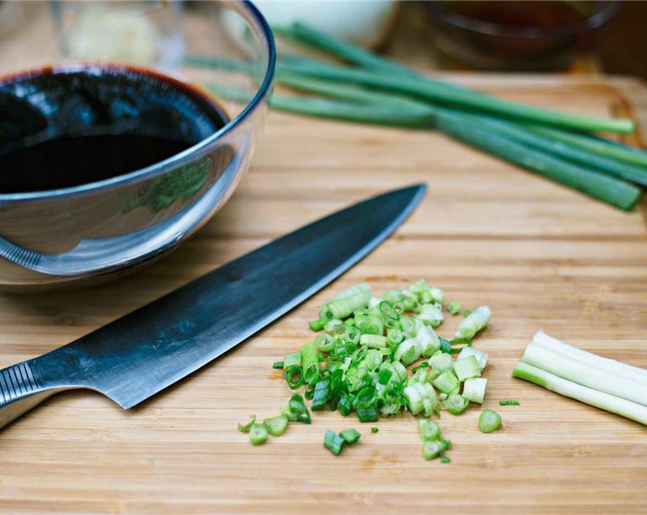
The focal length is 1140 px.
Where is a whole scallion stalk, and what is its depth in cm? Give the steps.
Position in the image: (434, 88)
Opposite edges: (283, 31), (632, 130)
Size in the image = sqrt((632 - 283)^2 + (130 - 31)^2) = 363 px
True size: about 25.2 cm
Distance = focal length * true size / size in the image = 1140 * 25.2 / 363 = 79.1 cm
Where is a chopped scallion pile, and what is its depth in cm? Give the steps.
Position in the image: (384, 361)
Opposite edges: (285, 370), (485, 353)
Size in the image = sqrt((485 - 285)^2 + (370 - 353)^2) = 201 px
True size: about 10.8 cm
Distance = focal length * true size / size in the image = 1140 * 10.8 / 201 = 61.3 cm
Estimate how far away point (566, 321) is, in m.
0.654
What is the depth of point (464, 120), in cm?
77.6
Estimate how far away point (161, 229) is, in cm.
61.4
